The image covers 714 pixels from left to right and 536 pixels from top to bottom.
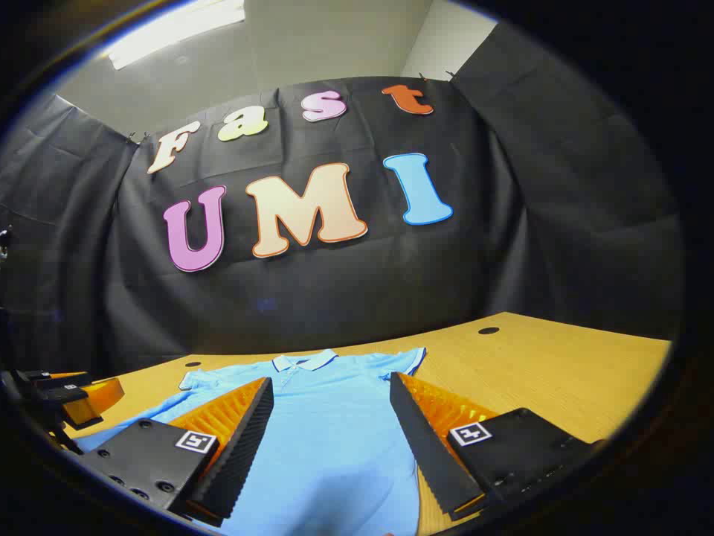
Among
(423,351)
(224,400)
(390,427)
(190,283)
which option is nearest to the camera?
(224,400)

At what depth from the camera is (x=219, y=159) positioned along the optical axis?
699 millimetres

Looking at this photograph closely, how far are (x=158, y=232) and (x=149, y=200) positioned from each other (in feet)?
0.64

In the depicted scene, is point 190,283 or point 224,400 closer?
point 224,400

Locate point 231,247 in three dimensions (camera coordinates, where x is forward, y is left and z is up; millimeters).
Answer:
(676, 389, 76)

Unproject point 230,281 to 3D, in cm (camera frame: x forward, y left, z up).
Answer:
(67.2, 39.2, -4.5)

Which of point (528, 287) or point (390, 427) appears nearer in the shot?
point (390, 427)

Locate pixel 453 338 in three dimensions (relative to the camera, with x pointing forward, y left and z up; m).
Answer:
(0.532, -0.240, -0.191)

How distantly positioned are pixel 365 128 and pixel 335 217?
0.44m

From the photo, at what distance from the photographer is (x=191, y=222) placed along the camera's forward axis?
667 millimetres

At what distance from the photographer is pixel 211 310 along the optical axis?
665mm

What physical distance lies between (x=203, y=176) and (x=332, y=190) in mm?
489

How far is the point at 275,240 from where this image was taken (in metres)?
0.68

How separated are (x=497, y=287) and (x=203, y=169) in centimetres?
114.7

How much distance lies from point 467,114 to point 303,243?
3.181ft

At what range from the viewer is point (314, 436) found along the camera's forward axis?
21.3 cm

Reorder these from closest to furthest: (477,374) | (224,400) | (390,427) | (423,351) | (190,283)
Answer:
1. (224,400)
2. (390,427)
3. (477,374)
4. (423,351)
5. (190,283)

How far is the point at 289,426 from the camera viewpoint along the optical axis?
0.771ft

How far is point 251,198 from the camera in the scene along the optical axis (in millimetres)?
694

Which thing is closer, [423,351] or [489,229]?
[423,351]

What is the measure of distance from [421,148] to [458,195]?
23.6 cm

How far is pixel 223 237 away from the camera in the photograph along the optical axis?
2.202 feet

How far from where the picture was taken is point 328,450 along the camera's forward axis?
0.602ft
